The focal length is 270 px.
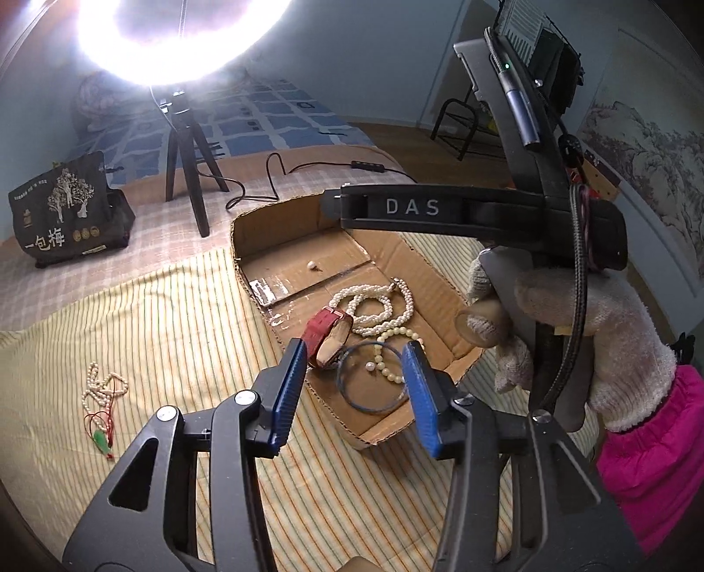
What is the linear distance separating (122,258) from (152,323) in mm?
134

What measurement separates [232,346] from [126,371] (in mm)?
129

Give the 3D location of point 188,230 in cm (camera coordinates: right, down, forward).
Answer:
(-23.8, -6.9, 33.8)

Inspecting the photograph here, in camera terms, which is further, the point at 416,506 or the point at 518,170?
the point at 416,506

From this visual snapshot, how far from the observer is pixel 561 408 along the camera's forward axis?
0.105 metres

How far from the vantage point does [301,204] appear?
1.067 feet

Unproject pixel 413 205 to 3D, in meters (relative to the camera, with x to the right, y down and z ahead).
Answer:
(0.024, -0.028, 0.102)

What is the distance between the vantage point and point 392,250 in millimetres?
328

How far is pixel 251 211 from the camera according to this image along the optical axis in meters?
0.283

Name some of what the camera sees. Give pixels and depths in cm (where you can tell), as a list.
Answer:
- metal rack [467,122]: 155.9 cm
- red watch [331,326]: 22.3 cm
- pale bead bracelet [397,350]
- pearl necklace [379,308]
- green pendant [101,441]
- cardboard box [245,282]: 23.7 cm

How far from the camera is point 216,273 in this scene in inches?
11.74

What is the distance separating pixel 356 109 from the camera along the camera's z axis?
1.655 metres

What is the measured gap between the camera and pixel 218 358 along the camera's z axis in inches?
9.40

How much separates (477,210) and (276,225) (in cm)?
27.0

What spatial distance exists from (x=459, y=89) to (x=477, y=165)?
770 millimetres

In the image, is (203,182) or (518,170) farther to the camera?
(203,182)

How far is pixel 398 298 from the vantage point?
0.325 m

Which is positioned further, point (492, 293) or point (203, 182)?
point (203, 182)
